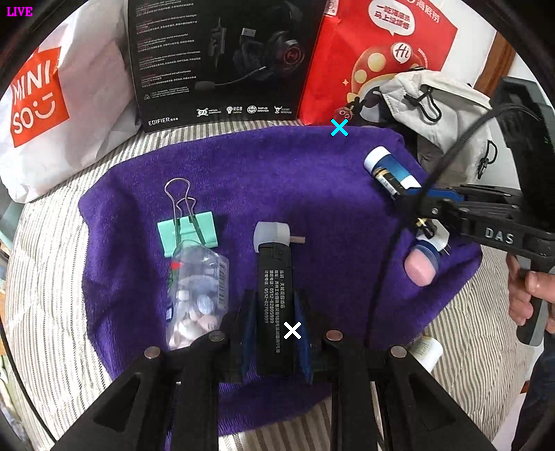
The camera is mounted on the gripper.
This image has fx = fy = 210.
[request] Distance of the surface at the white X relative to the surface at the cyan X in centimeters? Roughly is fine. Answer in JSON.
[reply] {"estimate_cm": 21}
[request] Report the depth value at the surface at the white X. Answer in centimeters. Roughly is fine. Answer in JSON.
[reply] {"estimate_cm": 11}
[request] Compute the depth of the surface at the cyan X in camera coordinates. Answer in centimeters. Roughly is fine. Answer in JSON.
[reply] {"estimate_cm": 21}
